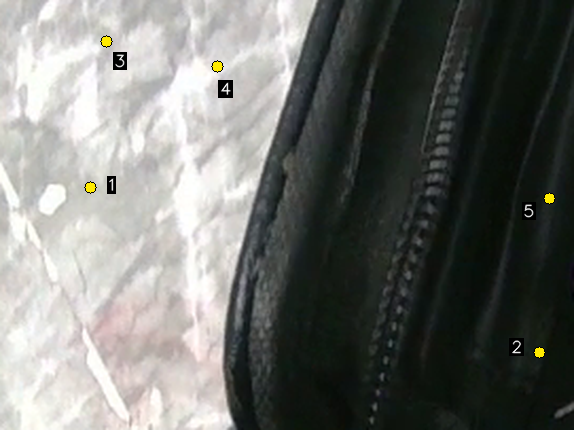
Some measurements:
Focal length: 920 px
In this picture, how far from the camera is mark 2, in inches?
About 7.1 inches

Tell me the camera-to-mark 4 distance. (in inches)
About 9.5 inches

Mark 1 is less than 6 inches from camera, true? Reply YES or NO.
NO

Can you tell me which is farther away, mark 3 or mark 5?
Mark 3

